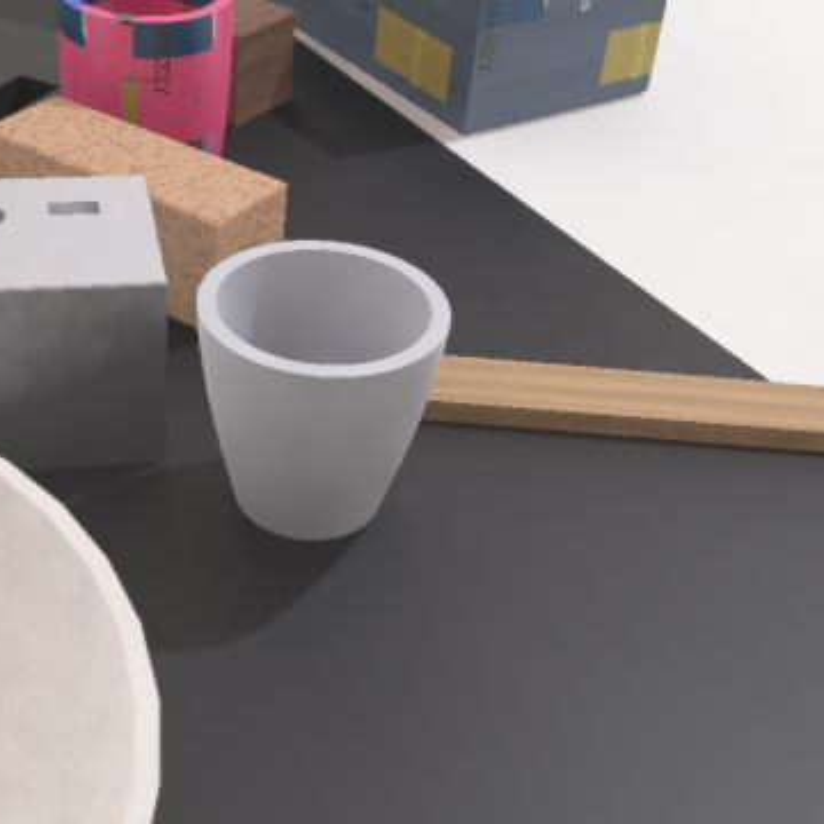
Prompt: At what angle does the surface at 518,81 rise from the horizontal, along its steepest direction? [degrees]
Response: 90°.

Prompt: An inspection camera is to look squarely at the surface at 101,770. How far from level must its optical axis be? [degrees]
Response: 24°.

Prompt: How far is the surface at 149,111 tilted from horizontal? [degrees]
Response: 88°.

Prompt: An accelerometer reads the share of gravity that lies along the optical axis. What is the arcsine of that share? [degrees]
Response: 36°.

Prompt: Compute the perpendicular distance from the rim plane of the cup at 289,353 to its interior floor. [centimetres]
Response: 4.3 centimeters.

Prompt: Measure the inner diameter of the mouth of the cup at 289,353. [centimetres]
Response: 4.2 centimeters.

